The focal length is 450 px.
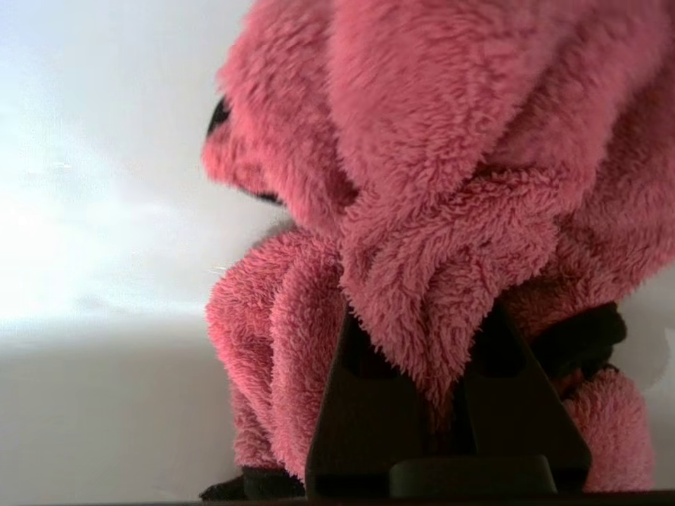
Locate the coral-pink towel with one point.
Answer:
(456, 176)

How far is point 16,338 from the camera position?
0.577ft

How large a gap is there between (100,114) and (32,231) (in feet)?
0.170

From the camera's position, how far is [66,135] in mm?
142

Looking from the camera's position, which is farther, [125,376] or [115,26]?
[125,376]

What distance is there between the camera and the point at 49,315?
0.171 metres

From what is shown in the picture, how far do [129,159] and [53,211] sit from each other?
0.036 metres

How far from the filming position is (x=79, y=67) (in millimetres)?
131

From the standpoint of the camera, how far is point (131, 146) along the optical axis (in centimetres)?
14.0

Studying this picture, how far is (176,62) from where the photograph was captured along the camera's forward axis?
0.411 ft

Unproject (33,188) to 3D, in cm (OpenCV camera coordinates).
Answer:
(-9.6, -2.0, 15.2)

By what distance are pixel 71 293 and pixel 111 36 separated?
8.8cm

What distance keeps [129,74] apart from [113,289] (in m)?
0.073

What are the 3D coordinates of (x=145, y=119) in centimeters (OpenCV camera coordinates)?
(-5.4, -3.8, 13.5)

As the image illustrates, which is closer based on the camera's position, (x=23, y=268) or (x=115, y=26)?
(x=115, y=26)

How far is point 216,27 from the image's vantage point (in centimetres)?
12.0

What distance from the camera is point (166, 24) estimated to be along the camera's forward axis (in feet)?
0.398
